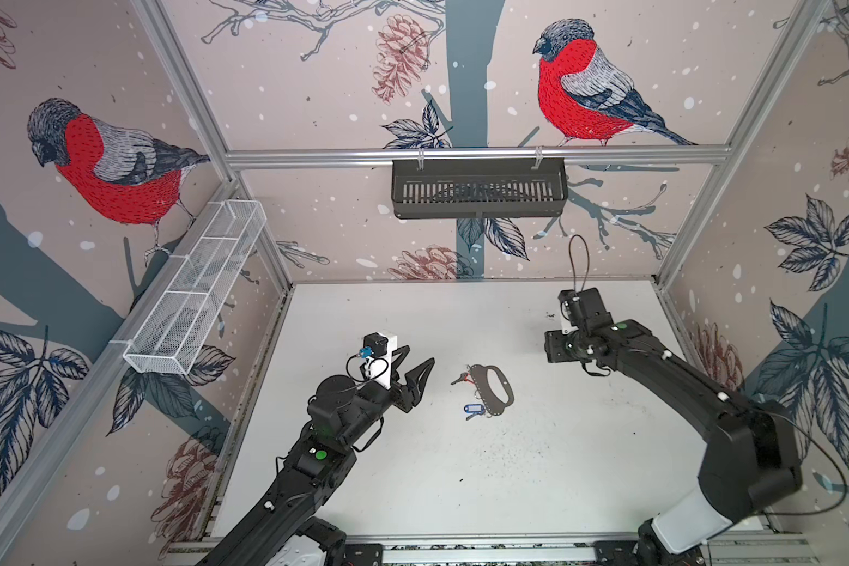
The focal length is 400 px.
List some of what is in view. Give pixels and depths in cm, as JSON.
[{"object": "black hanging wire basket", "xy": [452, 188], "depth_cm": 110.7}]
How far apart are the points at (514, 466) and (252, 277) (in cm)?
87.7
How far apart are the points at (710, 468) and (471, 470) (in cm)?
50.2
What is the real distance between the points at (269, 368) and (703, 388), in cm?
98.6
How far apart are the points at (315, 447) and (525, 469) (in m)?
0.48
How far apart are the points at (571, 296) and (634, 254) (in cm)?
63.0
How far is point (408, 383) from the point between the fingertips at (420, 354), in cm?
8.4
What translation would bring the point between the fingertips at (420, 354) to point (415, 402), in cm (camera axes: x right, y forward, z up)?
-0.4, -5.5, -7.8
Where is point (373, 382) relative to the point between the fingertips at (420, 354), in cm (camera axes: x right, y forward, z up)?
-7.2, -7.4, -3.9
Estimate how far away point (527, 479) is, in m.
0.85
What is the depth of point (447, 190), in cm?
109.8
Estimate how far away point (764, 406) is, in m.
0.47
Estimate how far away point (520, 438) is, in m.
0.91
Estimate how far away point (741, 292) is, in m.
0.92
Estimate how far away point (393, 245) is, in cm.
120.8
